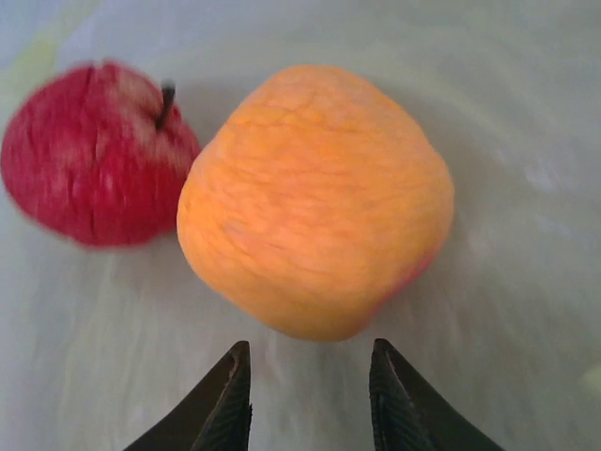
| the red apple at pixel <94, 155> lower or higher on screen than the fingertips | higher |
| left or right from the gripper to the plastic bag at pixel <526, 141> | right |
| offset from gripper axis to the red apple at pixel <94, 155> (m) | 0.066 to the left and 0.044 up |
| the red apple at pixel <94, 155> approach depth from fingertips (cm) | 3.7 |
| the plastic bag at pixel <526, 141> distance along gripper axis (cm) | 4.3 |
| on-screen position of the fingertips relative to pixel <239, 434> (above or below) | above |
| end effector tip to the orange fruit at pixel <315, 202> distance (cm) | 4.3 |
